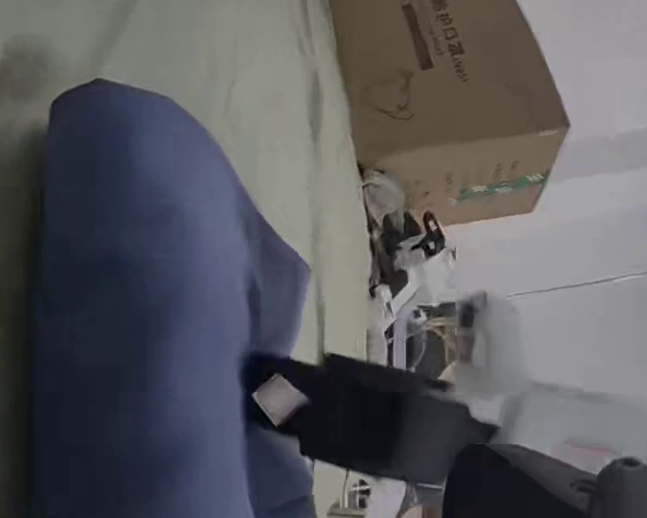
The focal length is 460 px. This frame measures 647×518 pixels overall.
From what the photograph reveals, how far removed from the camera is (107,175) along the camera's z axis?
0.11m

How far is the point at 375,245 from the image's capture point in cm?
102.4

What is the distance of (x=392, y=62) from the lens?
1.03m

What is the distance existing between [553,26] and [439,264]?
1074 millimetres

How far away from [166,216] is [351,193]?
2.264 feet

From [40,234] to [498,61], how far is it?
1.08 m

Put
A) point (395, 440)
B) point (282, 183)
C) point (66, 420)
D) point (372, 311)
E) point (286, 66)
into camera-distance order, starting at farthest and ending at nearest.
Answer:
point (372, 311) > point (286, 66) > point (282, 183) > point (395, 440) > point (66, 420)

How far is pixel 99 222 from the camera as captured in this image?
0.11m

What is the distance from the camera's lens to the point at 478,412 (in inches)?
8.12

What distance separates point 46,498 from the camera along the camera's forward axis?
0.10 meters

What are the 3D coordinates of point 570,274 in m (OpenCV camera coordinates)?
(1.965, 0.131, 3.352)

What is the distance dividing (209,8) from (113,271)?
0.25 metres

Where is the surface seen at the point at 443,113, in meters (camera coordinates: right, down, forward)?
(0.275, -0.311, 0.969)

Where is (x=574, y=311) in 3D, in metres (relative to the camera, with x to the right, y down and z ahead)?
(2.020, 0.414, 3.361)

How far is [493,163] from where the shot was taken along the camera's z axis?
40.87 inches

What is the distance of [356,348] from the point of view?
0.65 metres

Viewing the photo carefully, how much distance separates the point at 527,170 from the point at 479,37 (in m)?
0.34

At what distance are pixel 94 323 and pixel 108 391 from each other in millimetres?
18

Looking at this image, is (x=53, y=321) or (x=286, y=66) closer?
(x=53, y=321)

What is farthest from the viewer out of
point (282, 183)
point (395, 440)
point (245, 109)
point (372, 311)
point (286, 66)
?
point (372, 311)

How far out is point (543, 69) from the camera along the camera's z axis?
3.068 ft

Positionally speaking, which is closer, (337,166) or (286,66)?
(286,66)

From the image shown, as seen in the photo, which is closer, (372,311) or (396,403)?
(396,403)
